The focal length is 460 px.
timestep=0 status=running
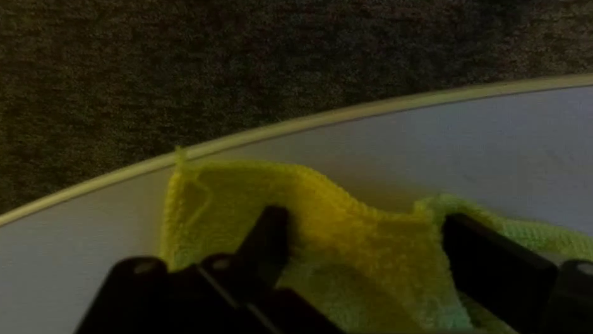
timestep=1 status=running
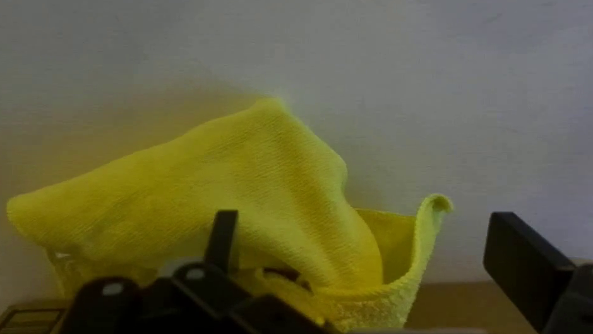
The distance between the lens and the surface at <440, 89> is twenty-nine centimetres.
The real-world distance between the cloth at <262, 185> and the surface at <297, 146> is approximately three centimetres.
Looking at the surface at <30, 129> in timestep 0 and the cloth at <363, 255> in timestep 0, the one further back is the surface at <30, 129> in timestep 0.
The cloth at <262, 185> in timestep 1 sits twenty-seven centimetres from the camera.
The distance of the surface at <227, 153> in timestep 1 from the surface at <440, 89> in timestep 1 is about fourteen centimetres.
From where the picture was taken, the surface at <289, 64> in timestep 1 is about twenty-eight centimetres away.
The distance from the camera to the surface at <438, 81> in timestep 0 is ninety-three centimetres.
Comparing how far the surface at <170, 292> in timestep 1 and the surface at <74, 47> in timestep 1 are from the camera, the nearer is the surface at <170, 292> in timestep 1.
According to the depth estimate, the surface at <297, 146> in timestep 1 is twenty-seven centimetres from the camera.
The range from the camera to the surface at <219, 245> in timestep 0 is sixteen centimetres.
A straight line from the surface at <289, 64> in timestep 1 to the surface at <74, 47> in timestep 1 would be thirteen centimetres long.
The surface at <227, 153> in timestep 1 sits twenty-seven centimetres from the camera.
